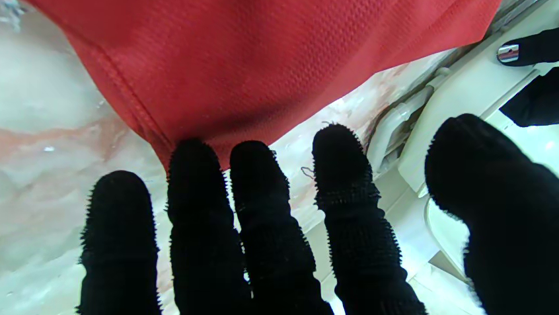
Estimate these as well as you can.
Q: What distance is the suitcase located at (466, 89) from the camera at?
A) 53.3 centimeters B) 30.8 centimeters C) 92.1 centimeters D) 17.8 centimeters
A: B
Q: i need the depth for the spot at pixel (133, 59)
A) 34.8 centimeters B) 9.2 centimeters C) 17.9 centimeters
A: B
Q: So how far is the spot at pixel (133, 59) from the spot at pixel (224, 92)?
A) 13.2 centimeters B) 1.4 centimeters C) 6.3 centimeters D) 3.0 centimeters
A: D
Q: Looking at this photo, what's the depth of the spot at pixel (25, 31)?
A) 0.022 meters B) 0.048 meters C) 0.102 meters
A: C
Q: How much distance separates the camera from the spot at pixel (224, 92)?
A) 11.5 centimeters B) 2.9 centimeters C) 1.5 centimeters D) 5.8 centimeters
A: A
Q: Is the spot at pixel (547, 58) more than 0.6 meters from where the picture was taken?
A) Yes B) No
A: B
